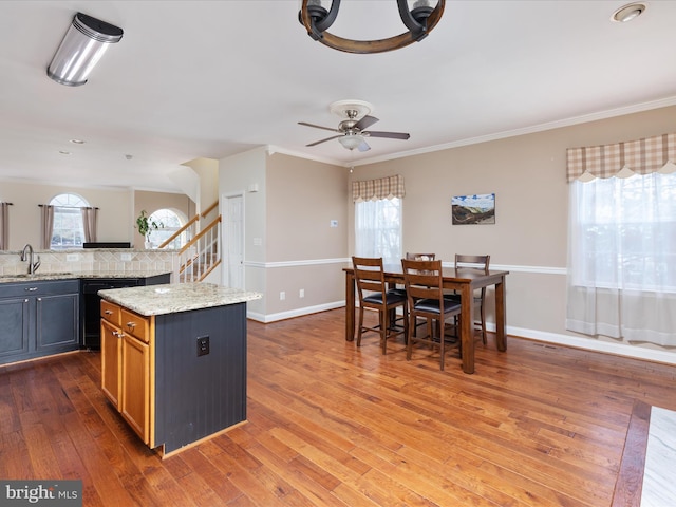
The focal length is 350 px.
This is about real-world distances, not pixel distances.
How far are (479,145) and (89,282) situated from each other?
490 centimetres

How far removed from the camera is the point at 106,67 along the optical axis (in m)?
2.70

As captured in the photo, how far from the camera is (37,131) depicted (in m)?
4.46

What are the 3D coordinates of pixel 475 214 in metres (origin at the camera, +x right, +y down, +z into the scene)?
(1.83, -0.51, 4.66)

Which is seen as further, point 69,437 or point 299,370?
point 299,370

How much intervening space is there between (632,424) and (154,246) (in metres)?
10.6

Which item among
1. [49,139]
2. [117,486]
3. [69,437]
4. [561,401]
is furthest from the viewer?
[49,139]

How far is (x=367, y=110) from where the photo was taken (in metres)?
3.47

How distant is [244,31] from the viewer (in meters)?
2.24

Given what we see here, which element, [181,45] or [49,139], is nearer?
[181,45]

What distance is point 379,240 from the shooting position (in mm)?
5738

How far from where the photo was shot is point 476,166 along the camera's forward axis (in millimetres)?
4633

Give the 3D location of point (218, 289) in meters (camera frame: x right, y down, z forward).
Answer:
(-0.82, 0.25, 2.40)

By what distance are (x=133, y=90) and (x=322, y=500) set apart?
11.4 ft

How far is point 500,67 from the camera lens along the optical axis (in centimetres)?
271

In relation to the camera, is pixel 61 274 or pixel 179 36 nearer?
pixel 179 36

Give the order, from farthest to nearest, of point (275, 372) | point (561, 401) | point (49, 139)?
point (49, 139) > point (275, 372) > point (561, 401)

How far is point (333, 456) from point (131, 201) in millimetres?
10326

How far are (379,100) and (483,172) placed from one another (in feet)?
6.47

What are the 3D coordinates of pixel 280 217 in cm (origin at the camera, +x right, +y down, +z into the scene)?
(-85, -54, 516)

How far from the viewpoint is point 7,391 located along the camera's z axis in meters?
2.76

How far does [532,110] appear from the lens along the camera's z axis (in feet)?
11.9

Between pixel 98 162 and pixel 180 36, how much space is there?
17.6ft
